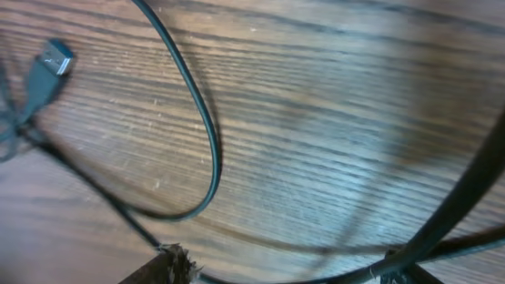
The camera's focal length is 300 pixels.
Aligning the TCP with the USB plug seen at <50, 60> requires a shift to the left.
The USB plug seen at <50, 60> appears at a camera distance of 15 centimeters.
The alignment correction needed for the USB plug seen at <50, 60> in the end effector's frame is 13 centimeters to the left and 5 centimeters up.
